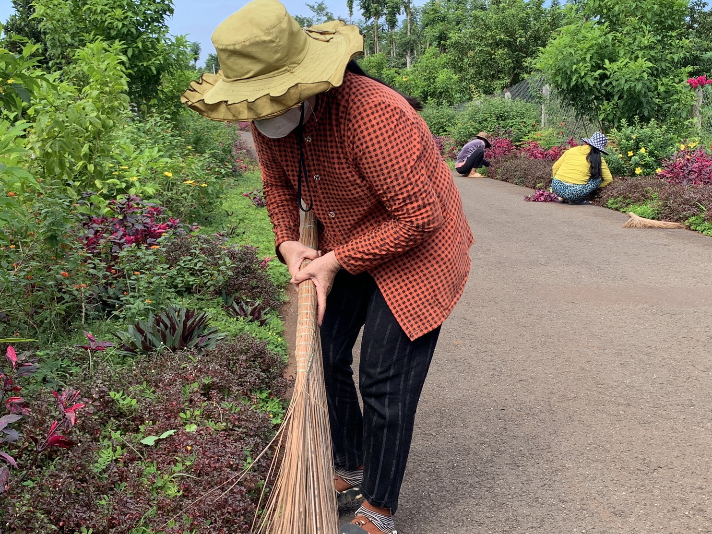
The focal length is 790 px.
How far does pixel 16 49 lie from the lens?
4.23 m

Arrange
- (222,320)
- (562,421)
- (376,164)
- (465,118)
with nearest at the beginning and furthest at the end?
(376,164) → (562,421) → (222,320) → (465,118)

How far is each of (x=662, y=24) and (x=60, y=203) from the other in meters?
12.5

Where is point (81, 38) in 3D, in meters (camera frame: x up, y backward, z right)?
(3.42, -11.78, -4.10)

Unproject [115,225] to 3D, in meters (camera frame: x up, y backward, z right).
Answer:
(0.26, -4.94, -1.50)

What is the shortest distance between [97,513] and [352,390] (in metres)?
0.99

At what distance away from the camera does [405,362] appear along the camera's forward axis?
262 cm

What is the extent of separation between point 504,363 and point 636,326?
122 centimetres

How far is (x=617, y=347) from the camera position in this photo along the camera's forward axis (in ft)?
16.5

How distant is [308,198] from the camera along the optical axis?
106 inches

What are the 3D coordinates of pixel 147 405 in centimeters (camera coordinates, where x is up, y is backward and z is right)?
(-54, -313, -82)

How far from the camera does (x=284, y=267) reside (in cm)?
702

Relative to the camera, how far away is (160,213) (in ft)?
18.3

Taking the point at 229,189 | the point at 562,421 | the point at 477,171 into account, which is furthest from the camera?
the point at 477,171

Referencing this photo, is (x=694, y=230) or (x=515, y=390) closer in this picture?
(x=515, y=390)

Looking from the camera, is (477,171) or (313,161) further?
(477,171)

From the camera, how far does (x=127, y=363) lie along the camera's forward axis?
358cm

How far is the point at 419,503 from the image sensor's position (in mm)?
3160

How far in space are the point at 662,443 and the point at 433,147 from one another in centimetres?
203

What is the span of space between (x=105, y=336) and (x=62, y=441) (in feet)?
4.34

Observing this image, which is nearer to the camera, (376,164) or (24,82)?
(376,164)

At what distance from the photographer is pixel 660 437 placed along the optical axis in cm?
370

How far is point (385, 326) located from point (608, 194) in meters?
9.84
